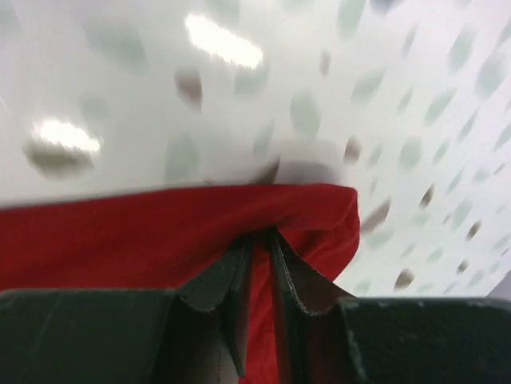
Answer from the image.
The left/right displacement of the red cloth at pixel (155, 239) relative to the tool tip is 4.3 centimeters left.
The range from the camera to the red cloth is 13.1 centimeters.
